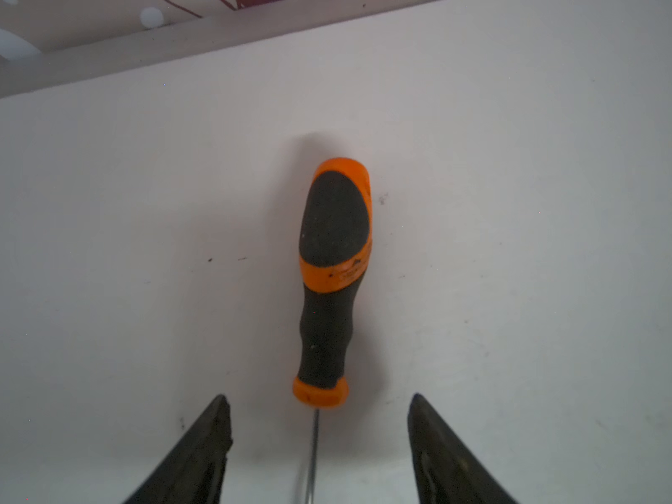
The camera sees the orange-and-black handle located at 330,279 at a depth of 10 centimetres.
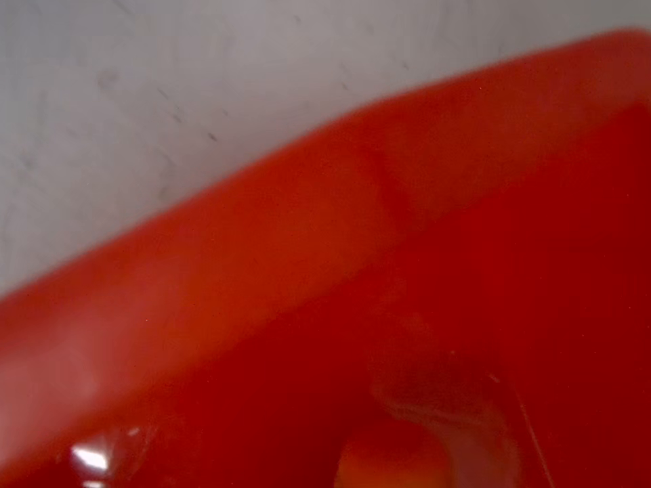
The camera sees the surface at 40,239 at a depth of 9 centimetres.
